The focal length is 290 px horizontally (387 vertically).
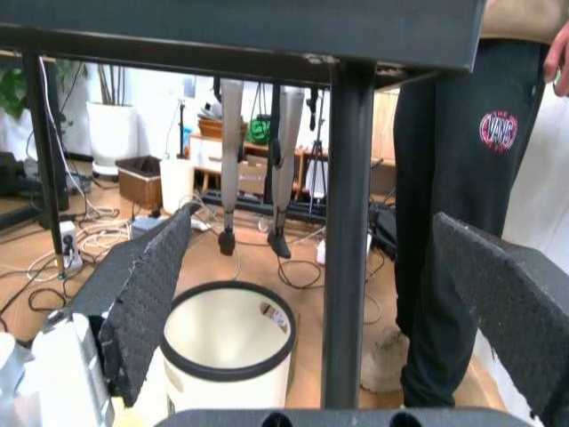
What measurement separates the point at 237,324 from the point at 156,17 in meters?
0.46

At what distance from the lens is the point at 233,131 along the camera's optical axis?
45.23 inches

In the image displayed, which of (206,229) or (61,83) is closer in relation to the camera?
(206,229)

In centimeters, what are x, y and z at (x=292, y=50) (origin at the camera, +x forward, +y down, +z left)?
(23.4, -9.9, -0.8)

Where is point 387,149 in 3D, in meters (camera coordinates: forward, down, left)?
(2.178, -0.365, -0.791)

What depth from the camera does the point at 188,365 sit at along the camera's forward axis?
1.296 ft

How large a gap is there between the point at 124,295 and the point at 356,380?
33.8cm

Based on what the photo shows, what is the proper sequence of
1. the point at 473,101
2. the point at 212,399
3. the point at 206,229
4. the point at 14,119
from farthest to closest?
the point at 14,119
the point at 206,229
the point at 473,101
the point at 212,399

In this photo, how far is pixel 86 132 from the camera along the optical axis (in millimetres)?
2942

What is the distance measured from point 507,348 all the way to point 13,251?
79.10 inches

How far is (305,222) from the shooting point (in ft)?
6.95

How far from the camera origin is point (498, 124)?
23.78 inches

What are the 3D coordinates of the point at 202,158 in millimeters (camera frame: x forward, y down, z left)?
(2444, -347, 678)

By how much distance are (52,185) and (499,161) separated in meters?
1.51

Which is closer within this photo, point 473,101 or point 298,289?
point 473,101

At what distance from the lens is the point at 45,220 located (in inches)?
68.03

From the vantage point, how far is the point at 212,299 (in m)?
0.58

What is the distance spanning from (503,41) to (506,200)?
10.05 inches

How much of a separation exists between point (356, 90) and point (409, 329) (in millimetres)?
853

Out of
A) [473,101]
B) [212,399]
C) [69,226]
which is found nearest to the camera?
[212,399]

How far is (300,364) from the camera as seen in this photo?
107.9cm

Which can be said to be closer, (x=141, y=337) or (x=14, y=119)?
(x=141, y=337)

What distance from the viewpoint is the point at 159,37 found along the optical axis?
0.25 m
